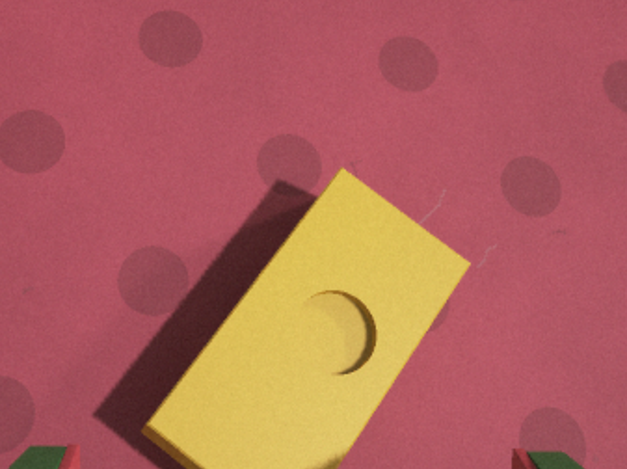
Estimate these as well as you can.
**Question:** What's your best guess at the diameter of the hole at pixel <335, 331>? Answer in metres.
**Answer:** 0.020 meters.

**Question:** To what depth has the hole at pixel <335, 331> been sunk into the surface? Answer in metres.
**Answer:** 0.004 meters.

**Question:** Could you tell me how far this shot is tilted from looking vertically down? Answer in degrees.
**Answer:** 21°.

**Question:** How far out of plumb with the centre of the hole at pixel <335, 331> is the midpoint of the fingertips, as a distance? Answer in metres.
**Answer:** 0.034 meters.

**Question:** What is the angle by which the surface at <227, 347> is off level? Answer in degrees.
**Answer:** 0°.

